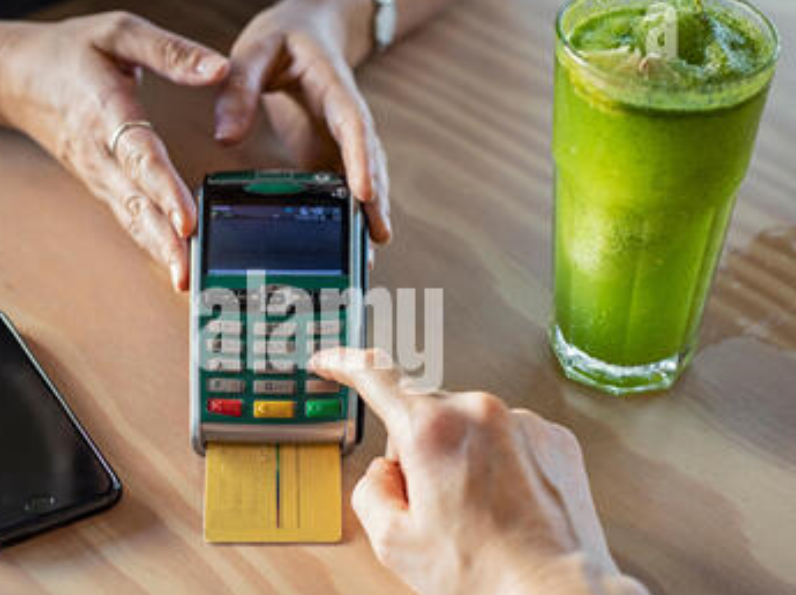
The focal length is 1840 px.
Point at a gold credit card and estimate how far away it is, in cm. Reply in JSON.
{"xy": [273, 494], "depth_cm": 76.0}
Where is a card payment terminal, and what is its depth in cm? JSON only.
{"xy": [275, 307], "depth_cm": 76.8}
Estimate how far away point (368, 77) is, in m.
0.973
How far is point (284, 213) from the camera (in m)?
0.792
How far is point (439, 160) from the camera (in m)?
0.915
